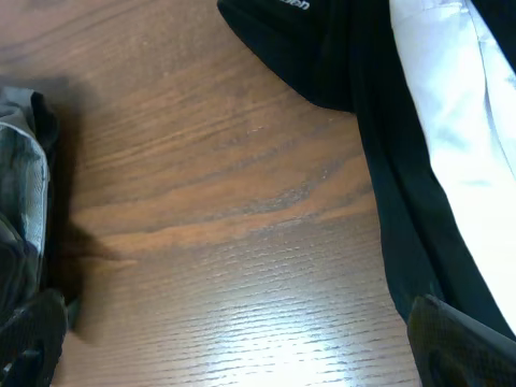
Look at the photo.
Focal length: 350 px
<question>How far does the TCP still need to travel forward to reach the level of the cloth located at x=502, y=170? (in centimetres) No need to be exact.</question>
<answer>10 cm</answer>
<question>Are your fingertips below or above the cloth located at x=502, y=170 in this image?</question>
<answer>below</answer>
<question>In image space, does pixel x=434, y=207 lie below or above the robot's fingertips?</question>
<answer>above</answer>
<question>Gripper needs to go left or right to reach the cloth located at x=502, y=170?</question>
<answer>right</answer>
